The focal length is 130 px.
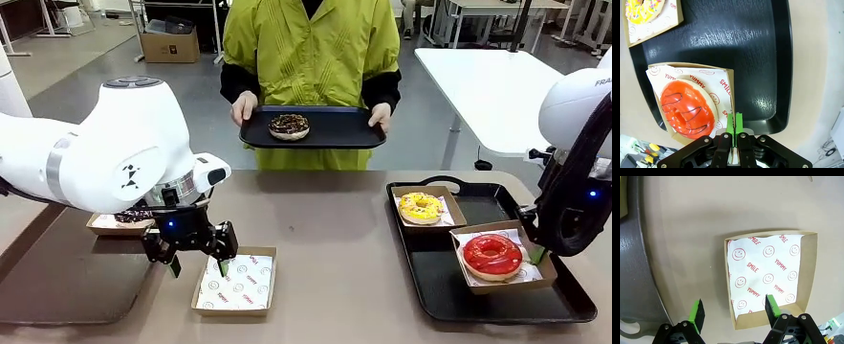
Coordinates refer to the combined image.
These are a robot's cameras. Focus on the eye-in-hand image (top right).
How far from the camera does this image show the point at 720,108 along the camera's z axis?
15.2 centimetres

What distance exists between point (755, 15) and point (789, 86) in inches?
4.74

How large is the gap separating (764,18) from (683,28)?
0.130 meters

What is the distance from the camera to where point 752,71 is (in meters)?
0.205

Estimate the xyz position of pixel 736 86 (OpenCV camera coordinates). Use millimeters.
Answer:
(8, -1, 220)

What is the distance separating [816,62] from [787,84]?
0.241 feet

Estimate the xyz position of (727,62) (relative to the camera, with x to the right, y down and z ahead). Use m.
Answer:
(-0.008, -0.039, 0.203)

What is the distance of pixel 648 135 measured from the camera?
1.153ft

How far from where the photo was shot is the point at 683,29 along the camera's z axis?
185 mm

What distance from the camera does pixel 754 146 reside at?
9.4cm

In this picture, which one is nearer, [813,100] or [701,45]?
[701,45]

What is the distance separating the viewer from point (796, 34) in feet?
0.570

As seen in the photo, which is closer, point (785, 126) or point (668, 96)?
point (668, 96)

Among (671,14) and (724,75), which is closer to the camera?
(724,75)

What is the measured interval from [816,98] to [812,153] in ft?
6.737

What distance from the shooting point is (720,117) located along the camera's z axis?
0.158 meters

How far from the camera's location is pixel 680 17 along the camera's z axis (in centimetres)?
15.8
